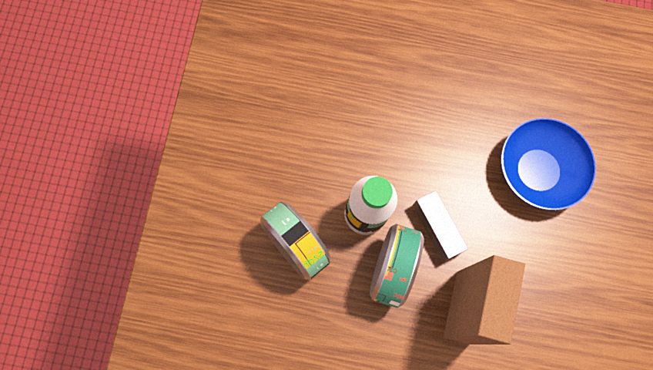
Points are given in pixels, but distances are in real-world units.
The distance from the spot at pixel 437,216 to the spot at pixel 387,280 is 11.2 centimeters.
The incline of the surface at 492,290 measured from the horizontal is 1°.
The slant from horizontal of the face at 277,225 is 26°.
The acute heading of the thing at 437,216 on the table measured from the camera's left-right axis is 63°.
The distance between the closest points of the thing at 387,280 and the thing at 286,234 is 5.1 centimeters.
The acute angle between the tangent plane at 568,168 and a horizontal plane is 31°.
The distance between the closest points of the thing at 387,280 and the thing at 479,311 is 5.6 centimeters.
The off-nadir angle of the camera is 15°.
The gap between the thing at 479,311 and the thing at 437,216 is 1.6 centimeters.
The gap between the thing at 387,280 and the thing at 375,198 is 0.7 centimeters.
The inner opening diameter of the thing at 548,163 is 10.7 centimeters.
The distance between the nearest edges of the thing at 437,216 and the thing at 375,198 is 3.1 centimeters.
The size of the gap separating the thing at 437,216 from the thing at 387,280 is 2.1 centimeters.
